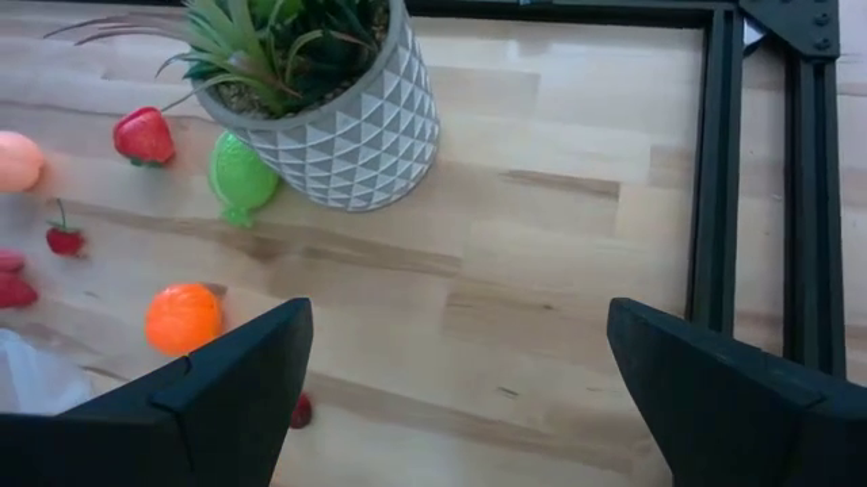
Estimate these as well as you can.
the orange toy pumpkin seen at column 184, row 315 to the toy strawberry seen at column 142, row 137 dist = 17.0 centimeters
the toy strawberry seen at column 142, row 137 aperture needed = 4.3 centimeters
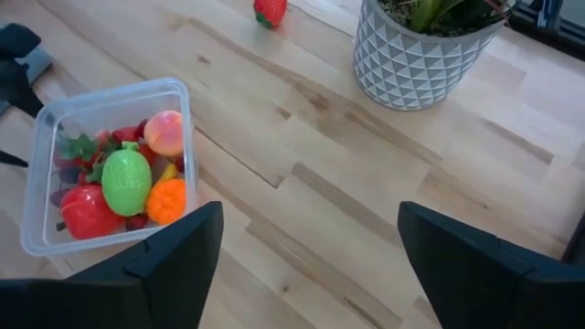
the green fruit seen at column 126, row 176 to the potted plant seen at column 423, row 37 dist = 31.2 centimeters
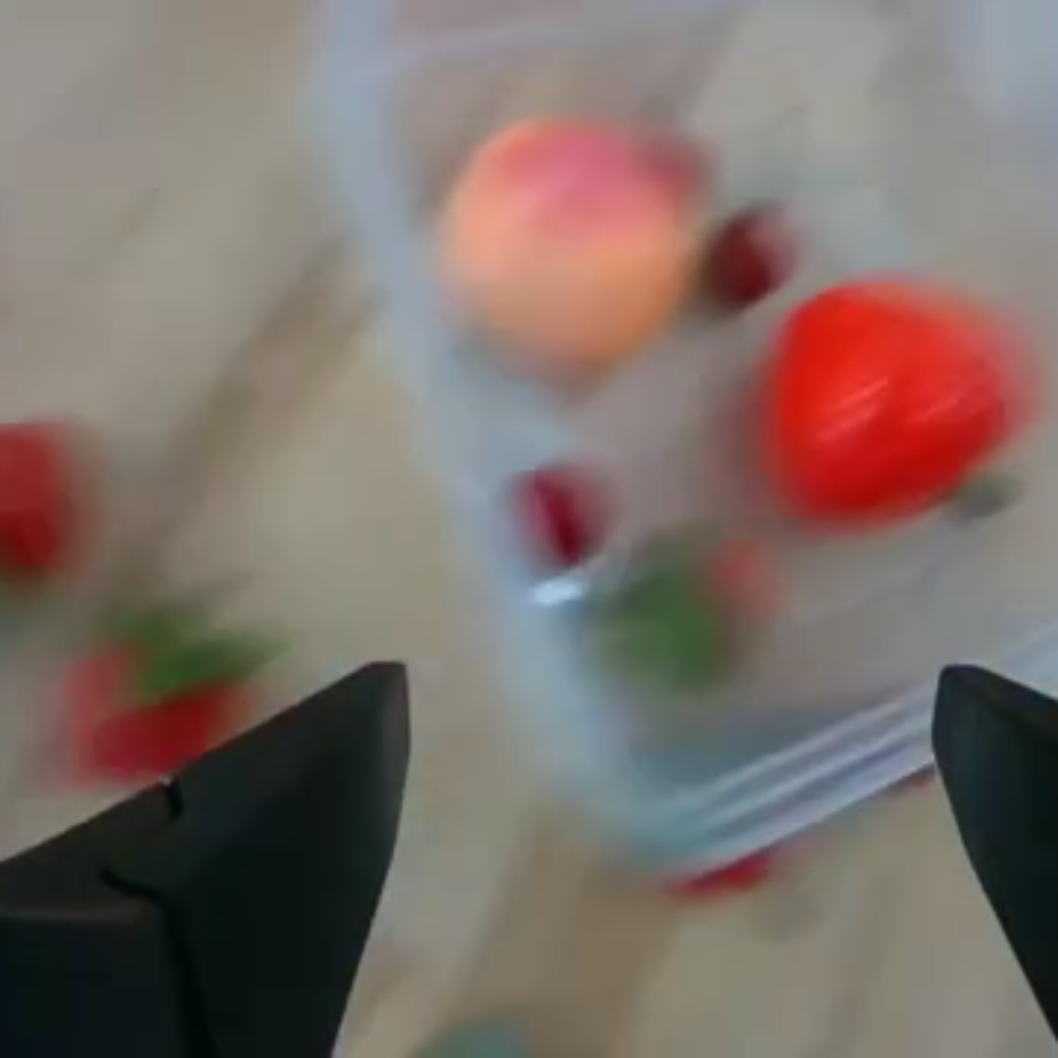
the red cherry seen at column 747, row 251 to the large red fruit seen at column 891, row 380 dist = 5.5 centimeters
